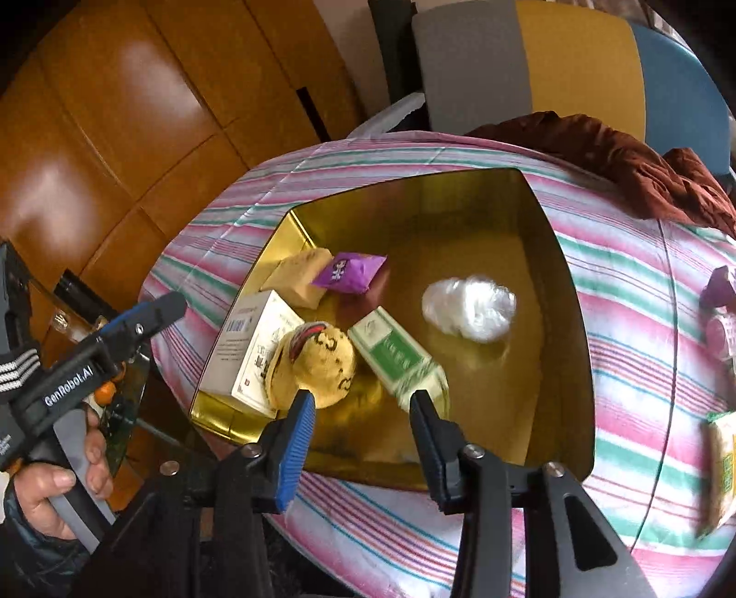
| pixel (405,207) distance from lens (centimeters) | 29.9 |
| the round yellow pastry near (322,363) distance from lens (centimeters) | 17.6 |
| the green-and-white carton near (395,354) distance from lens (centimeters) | 17.7 |
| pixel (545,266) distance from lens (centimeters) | 19.1 |
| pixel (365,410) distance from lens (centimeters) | 20.3 |
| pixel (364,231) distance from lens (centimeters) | 32.7 |
